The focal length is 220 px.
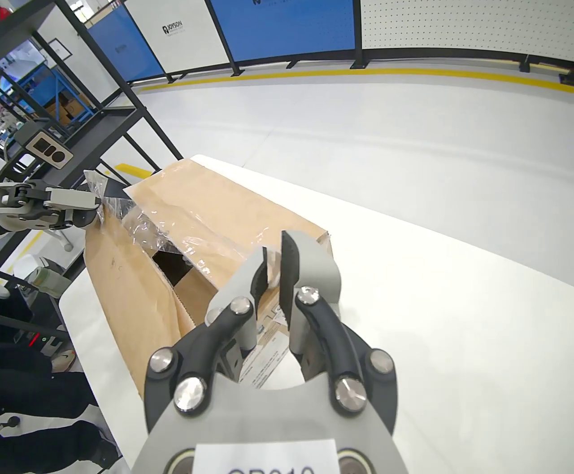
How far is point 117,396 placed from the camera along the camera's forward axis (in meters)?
0.384

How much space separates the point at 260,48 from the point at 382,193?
223.1cm

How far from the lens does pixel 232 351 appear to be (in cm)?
8.0

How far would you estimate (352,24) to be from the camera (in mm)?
1607

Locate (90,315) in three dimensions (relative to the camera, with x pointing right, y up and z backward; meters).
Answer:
(-0.430, -0.170, -0.497)

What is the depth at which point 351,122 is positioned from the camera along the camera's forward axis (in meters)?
1.477

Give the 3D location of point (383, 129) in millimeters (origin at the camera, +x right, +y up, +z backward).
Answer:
(687, 718, -1347)

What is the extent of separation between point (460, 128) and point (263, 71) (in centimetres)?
217.0

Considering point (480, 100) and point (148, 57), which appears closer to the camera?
point (480, 100)

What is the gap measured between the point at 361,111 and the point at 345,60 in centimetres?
91.6

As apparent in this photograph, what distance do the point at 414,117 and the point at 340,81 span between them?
2.693ft

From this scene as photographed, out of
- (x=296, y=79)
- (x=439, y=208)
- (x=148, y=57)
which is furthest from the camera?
(x=148, y=57)

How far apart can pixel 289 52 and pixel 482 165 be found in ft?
6.797

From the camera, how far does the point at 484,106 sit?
1.191m

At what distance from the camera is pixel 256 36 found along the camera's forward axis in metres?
2.087

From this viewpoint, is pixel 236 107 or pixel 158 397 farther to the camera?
pixel 236 107

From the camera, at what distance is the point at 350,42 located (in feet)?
5.667

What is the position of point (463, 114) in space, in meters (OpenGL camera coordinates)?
(1.138, 0.773, -1.209)

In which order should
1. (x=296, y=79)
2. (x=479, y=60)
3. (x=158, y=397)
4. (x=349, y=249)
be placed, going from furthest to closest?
(x=296, y=79) > (x=479, y=60) > (x=349, y=249) > (x=158, y=397)

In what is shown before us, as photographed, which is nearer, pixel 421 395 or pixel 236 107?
pixel 421 395

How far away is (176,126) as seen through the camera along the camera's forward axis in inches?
91.97

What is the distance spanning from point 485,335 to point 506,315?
0.140 feet

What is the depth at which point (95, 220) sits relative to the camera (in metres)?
0.316
